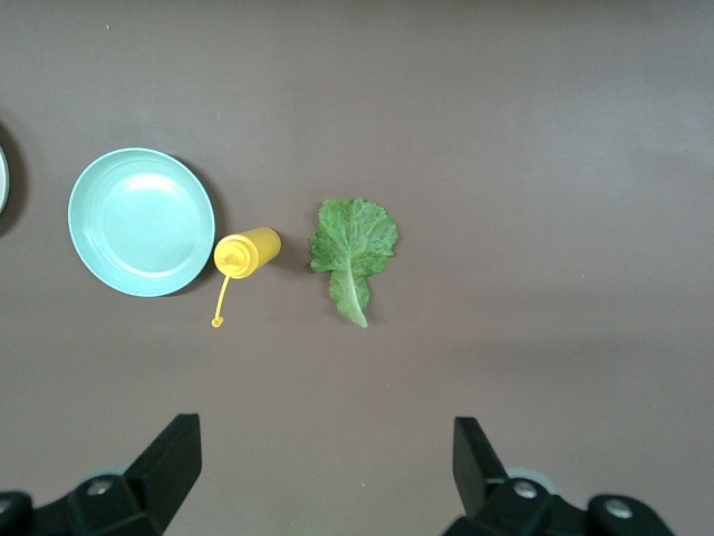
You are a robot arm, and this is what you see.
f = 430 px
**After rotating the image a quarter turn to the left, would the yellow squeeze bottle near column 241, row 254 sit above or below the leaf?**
below

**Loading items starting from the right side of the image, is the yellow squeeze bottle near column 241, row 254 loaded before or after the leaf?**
after

